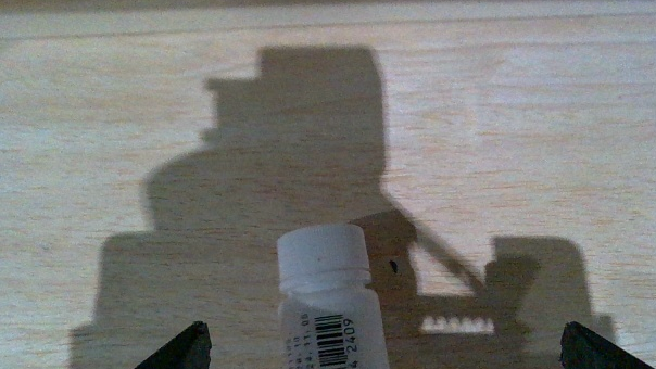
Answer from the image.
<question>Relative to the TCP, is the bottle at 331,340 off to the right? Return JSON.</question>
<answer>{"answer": false}</answer>
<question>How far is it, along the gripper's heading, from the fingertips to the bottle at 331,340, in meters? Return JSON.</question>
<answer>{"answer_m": 0.007}</answer>
